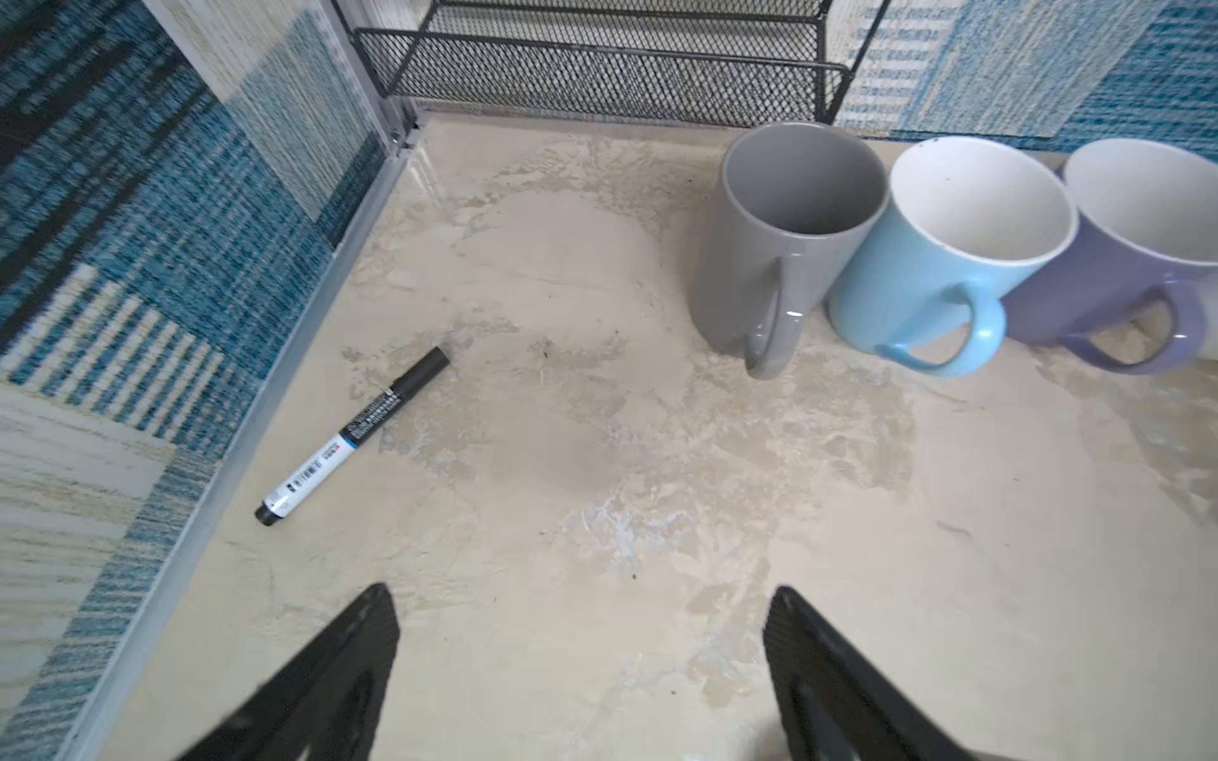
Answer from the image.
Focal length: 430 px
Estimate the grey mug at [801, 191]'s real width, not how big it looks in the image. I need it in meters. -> 0.074 m.
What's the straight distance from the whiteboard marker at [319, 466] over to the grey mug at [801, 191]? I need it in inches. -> 13.3 in.
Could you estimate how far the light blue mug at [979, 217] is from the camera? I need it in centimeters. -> 24.5 cm.
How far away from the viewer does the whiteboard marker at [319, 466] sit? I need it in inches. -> 10.7 in.
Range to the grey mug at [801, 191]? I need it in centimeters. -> 25.6 cm.
